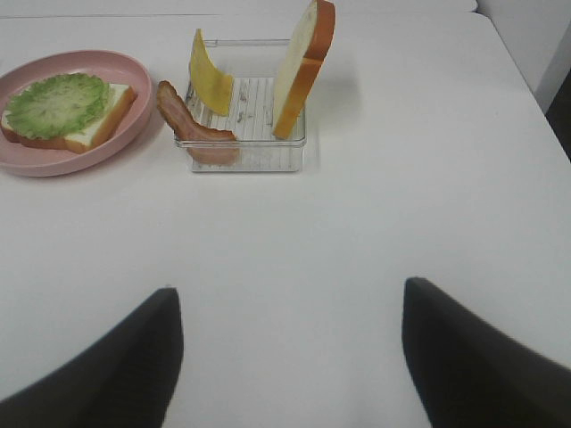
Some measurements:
Which direction and how far sideways to align the fingertips with the slice at 312,36?
0.030 m to the right
Per the end effector's camera, does it need to go up or down to point at the slice at 312,36?
up
Along the direction of approach, how far does the slice at 312,36 lie ahead of the tips?
0.324 m
